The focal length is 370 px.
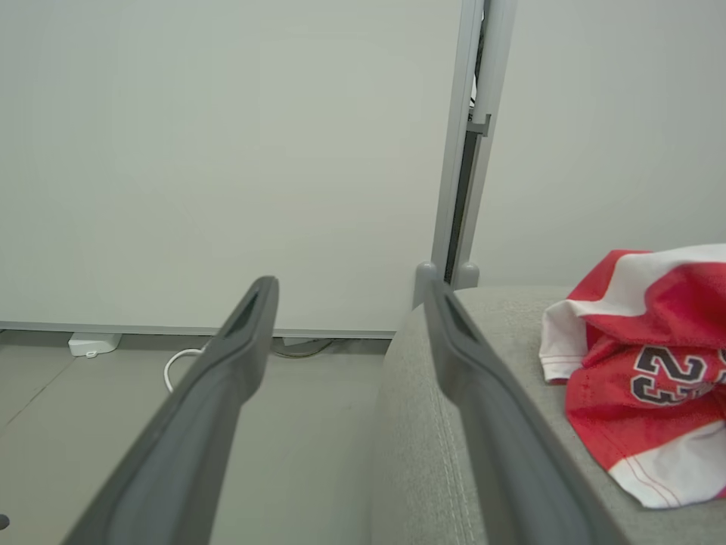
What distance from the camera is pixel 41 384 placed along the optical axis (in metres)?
0.700

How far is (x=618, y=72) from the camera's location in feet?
1.775

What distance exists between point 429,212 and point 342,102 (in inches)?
9.06

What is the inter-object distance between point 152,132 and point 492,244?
606 mm

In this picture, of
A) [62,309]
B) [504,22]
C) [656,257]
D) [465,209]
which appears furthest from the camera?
[62,309]

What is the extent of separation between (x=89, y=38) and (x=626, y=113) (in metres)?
0.817

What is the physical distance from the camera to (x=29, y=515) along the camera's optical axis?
19.09 inches

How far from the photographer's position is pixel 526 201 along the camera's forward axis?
2.094 feet

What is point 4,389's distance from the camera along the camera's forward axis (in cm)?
68.2

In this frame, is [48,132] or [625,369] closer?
[625,369]

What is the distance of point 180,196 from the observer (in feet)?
2.064

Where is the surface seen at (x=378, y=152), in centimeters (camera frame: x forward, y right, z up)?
(60.0, 2.3, 19.4)

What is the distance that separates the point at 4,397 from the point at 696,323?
1.008 m

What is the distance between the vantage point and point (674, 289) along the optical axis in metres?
0.193

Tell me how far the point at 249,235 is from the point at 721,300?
0.622m

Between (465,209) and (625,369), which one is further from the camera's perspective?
(465,209)

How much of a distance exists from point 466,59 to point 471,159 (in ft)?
0.486

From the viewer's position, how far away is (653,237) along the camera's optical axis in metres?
0.666

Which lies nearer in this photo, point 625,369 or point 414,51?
point 625,369

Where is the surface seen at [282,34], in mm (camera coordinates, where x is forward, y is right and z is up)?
(519, -116, 340)

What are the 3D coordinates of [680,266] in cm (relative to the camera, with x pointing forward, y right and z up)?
(19.1, 16.4, 0.3)

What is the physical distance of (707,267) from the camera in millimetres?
180

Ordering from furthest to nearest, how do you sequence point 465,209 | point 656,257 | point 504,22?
point 465,209 → point 504,22 → point 656,257
